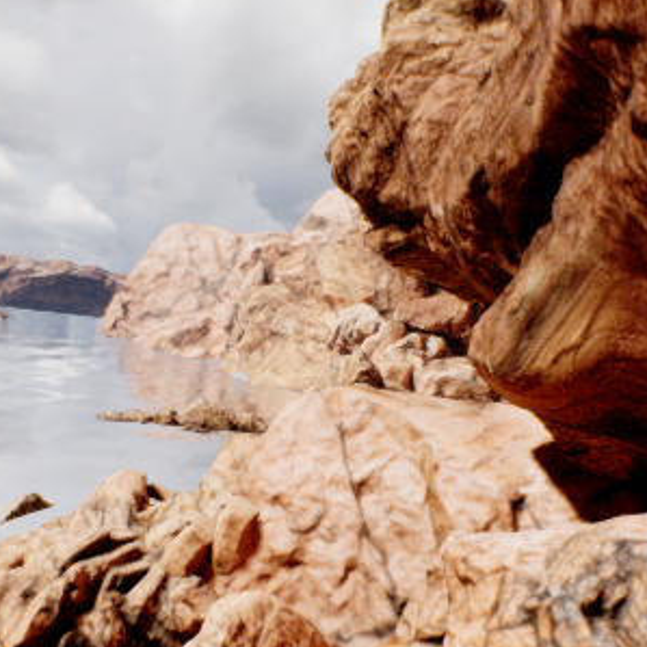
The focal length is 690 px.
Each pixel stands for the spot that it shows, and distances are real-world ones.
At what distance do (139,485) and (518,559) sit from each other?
1603 centimetres

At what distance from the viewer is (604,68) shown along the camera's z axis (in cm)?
1169

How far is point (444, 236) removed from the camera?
20.0 meters

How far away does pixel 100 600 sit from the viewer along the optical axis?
789 inches

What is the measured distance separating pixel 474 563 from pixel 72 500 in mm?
30649

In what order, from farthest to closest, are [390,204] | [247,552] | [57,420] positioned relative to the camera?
[57,420], [390,204], [247,552]

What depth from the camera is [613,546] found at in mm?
12873

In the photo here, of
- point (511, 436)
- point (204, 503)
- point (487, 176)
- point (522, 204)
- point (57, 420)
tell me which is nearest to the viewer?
point (522, 204)

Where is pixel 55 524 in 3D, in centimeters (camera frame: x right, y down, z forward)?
(-1102, 827, 2671)

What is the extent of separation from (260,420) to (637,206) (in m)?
59.5

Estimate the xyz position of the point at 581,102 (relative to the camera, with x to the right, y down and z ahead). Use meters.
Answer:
(4.16, -3.56, 12.36)

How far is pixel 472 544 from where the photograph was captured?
50.6 ft

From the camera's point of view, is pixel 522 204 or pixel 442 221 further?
pixel 442 221

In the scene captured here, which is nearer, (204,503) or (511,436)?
(511,436)

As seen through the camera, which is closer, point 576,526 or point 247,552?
point 576,526

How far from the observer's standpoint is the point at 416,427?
20.2 m

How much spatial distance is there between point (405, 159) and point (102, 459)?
3050cm

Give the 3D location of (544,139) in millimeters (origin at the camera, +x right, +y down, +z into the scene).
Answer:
(3903, -3243, 13412)

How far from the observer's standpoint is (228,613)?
1547 centimetres

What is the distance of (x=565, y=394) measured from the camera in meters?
14.1

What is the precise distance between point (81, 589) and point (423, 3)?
5581cm

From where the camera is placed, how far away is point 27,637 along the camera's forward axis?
18.7m

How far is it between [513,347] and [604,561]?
4.37 metres
